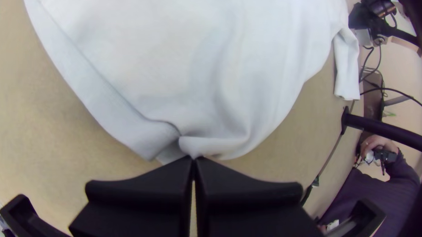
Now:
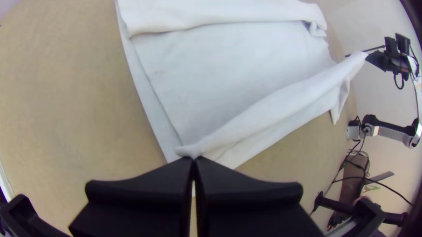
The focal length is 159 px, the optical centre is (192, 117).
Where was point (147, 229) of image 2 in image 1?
on the gripper
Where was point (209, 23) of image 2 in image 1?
out of view
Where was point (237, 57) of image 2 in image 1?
out of view
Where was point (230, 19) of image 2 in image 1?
out of view
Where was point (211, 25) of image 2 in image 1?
out of view
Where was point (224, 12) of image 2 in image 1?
out of view
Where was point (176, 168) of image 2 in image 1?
on the gripper
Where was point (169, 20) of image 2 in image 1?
out of view
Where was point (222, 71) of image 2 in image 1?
out of view
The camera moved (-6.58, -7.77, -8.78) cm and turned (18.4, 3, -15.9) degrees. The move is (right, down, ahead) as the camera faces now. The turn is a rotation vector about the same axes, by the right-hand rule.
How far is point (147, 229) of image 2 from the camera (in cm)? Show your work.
Match in image 1: it moves with the camera, so can't triangulate
Depth ≈ 3.2 cm
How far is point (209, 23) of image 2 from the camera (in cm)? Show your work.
Match in image 1: out of view, so can't triangulate
Depth ≈ 21.0 cm
